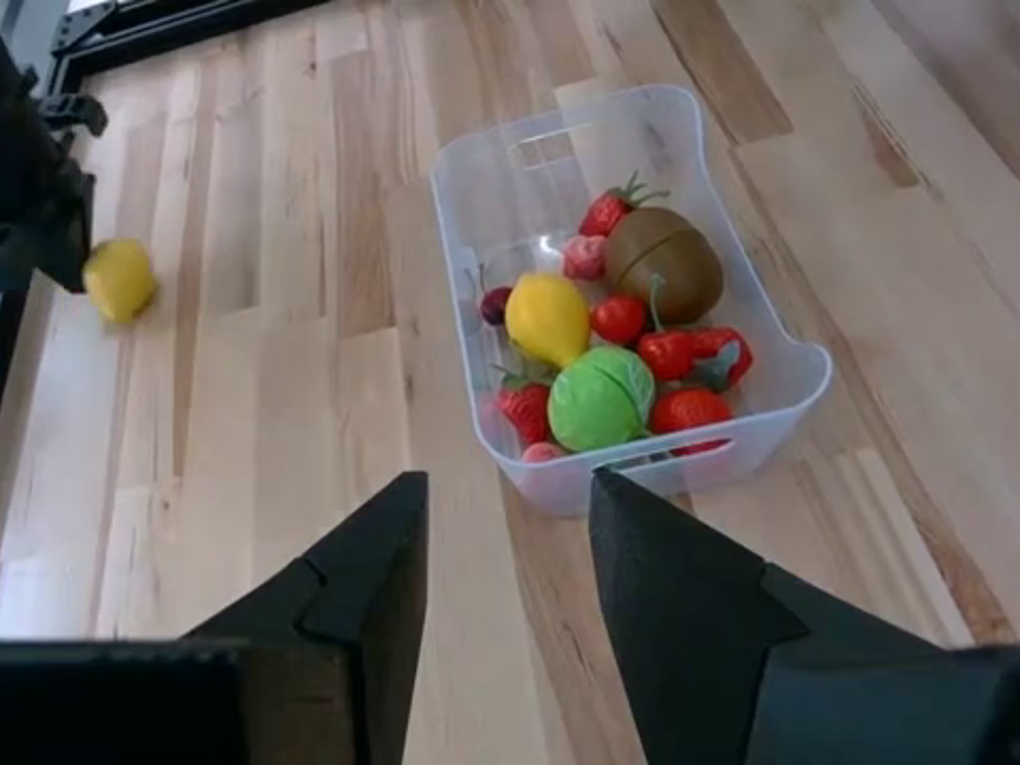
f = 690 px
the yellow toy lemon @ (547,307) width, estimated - 4.0 centimetres
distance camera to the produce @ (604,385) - 30.3 centimetres
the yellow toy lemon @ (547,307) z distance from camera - 34.5 centimetres
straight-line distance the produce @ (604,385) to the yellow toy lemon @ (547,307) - 6.1 centimetres
